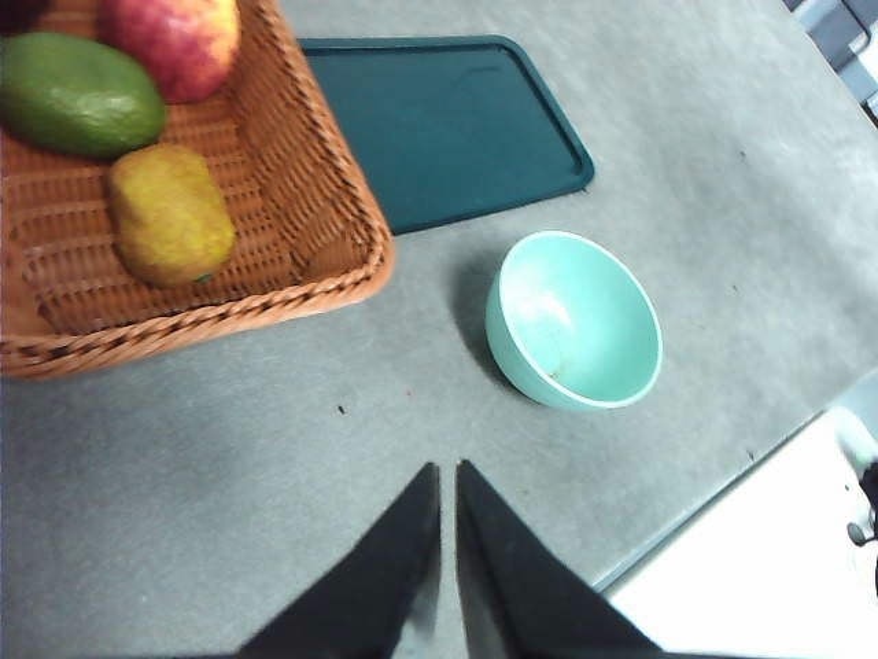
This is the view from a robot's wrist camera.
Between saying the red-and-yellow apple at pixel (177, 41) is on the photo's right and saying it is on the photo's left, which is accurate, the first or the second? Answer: The second.
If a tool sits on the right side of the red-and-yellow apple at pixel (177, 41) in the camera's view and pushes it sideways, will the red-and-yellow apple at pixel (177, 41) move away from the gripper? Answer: Yes.
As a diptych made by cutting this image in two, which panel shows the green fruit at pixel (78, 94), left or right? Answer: Left.
